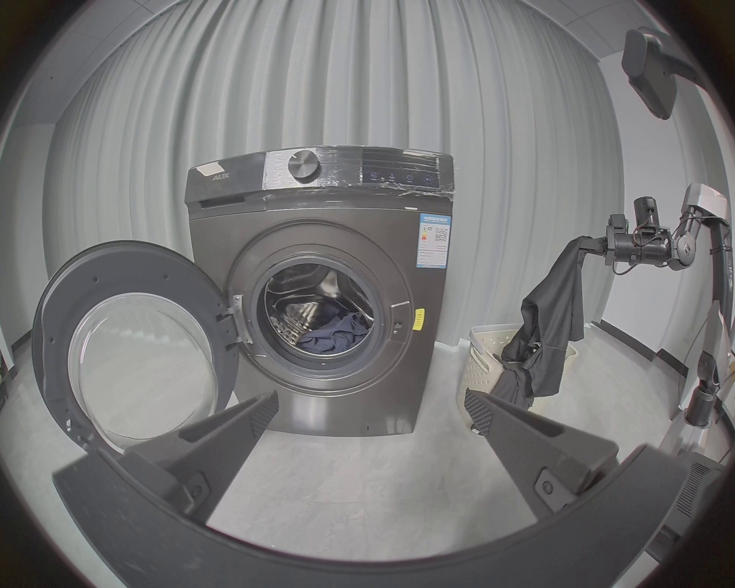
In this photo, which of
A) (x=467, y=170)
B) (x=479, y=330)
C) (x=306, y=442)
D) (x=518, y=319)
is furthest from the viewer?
(x=518, y=319)

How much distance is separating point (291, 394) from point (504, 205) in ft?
4.113

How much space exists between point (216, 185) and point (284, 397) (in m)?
0.573

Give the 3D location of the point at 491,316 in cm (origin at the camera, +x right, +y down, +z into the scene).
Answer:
(78.5, 14.3, 111.9)

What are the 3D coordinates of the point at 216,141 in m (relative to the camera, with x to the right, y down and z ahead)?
(-0.717, -0.725, 0.660)

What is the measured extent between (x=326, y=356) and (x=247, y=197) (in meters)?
0.457

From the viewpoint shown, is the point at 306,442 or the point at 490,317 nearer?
the point at 306,442

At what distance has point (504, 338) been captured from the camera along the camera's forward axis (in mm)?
696

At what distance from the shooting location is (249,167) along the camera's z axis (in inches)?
12.64

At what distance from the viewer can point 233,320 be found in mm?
412

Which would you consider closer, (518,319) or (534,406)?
(534,406)

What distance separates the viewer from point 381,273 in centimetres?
41.6

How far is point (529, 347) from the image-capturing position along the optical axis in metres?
0.400

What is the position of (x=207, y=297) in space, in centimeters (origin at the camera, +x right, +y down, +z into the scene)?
(-32.6, 0.9, 34.0)

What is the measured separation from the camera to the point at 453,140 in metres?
0.786

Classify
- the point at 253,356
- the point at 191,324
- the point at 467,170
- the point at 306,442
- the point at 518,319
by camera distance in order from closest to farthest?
the point at 191,324 → the point at 253,356 → the point at 306,442 → the point at 467,170 → the point at 518,319

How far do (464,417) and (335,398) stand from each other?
519mm

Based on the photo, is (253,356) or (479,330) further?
(479,330)

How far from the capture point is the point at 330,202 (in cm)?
35.3

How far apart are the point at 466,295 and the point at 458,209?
0.466 meters

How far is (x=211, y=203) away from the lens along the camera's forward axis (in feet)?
1.113

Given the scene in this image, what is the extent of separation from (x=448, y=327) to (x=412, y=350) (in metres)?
0.738

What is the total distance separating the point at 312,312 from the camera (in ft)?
2.569
